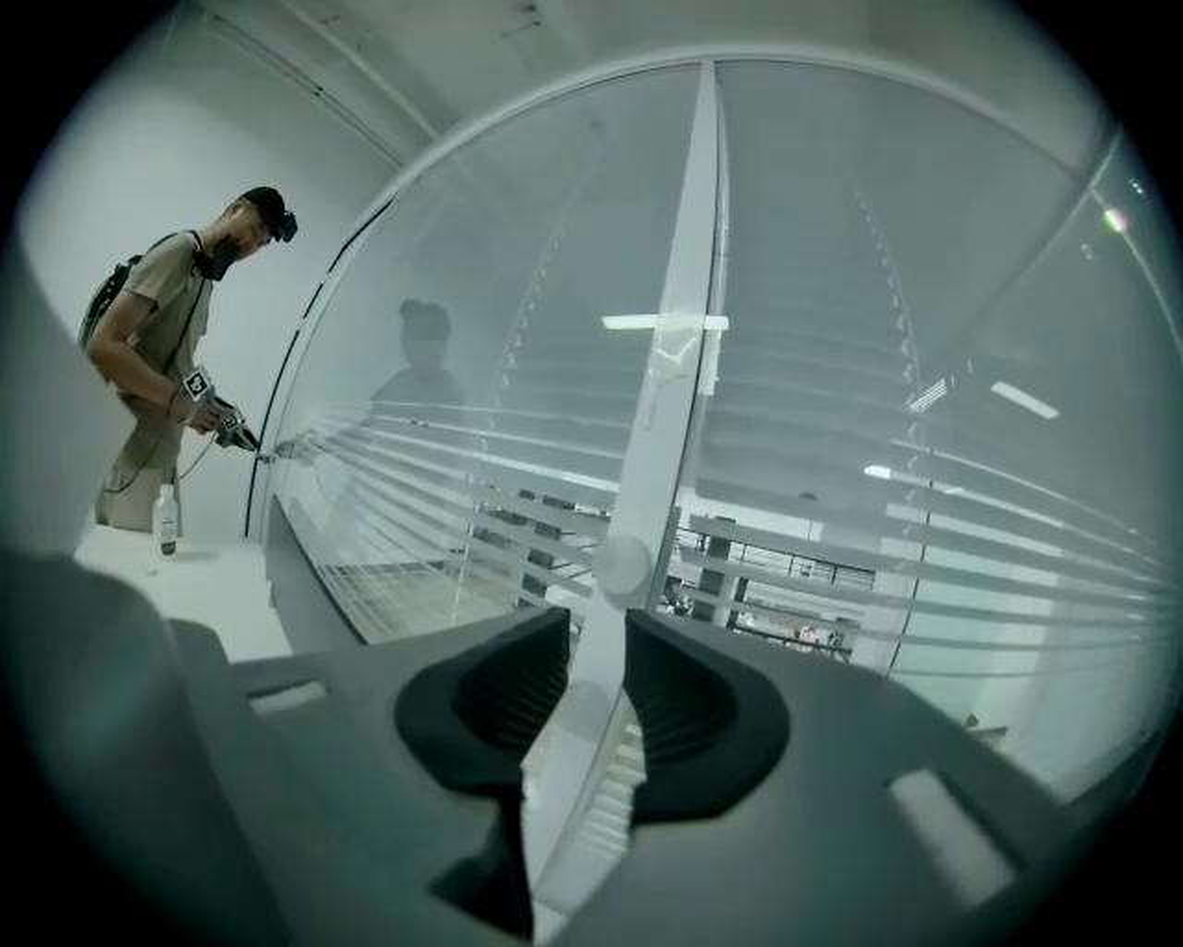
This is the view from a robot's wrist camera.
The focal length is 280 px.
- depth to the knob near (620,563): 14.8 cm
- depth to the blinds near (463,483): 25.3 cm
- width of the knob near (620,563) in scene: 3.0 cm
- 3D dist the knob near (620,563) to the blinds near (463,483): 17.9 cm
